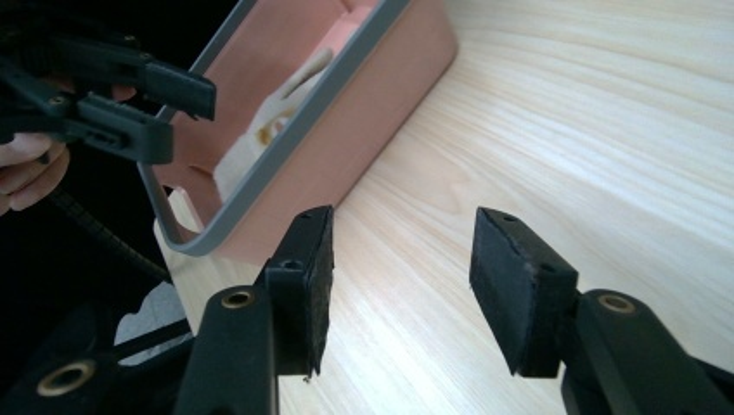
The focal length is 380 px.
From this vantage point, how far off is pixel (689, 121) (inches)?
8 inches
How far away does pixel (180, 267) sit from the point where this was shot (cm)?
42 centimetres
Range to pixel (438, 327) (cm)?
23 centimetres
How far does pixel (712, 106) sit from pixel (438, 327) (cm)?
18 centimetres
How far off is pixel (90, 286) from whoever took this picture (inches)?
47 inches
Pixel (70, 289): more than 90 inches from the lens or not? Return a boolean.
false
